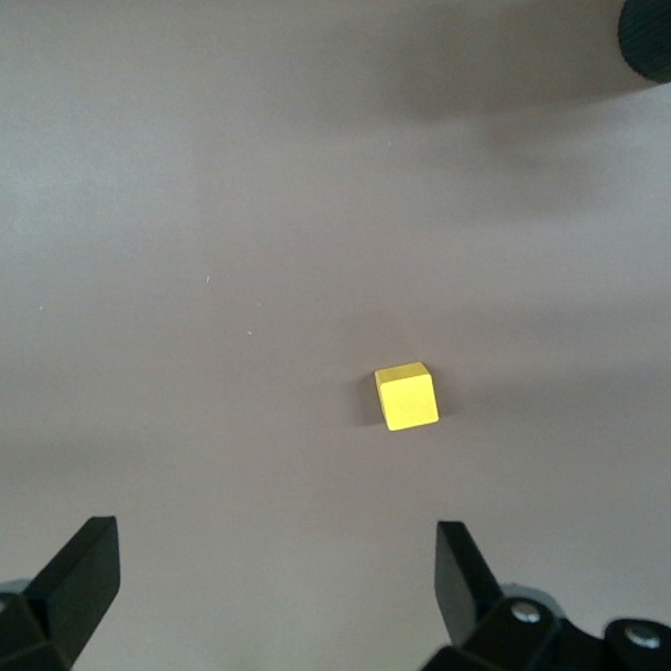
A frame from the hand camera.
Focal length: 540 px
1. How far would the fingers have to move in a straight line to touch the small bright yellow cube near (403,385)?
0.365 m
